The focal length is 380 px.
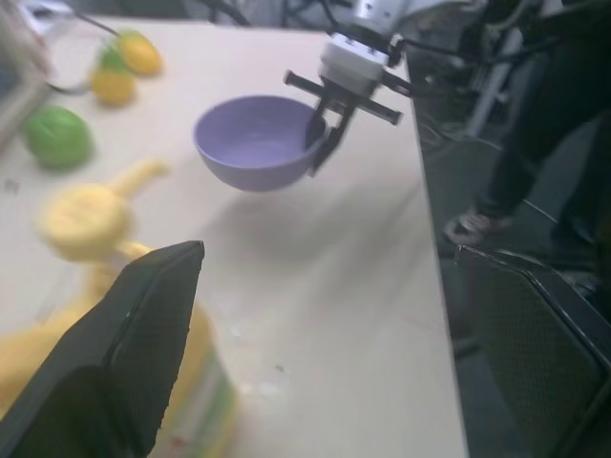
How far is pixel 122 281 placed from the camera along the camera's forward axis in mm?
72

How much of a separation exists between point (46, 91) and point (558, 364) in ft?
2.133

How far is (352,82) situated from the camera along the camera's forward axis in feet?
1.057

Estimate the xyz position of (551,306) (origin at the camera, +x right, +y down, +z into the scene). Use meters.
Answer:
(0.044, 0.014, 0.066)

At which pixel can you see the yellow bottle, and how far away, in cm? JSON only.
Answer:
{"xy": [85, 216], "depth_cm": 15.2}

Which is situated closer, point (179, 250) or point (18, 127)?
point (179, 250)

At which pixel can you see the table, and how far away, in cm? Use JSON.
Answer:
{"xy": [345, 286], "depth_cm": 35.9}

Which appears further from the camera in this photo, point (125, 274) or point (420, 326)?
point (420, 326)

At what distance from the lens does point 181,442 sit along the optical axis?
183 millimetres

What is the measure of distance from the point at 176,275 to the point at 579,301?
0.077 m

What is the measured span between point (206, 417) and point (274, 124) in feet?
0.990

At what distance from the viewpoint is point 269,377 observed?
0.305m

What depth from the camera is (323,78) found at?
33.2 cm

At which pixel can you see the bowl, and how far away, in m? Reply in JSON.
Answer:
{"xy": [258, 141], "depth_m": 0.408}

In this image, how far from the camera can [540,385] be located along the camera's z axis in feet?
0.216

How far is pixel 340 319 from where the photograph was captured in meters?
0.338

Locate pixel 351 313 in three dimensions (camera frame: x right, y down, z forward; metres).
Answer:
(0.042, 0.075, 0.341)

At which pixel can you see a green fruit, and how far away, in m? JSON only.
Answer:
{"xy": [57, 137], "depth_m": 0.435}

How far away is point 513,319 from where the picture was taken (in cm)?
7.4

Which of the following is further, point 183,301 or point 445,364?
point 445,364

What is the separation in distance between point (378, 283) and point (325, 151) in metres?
0.137
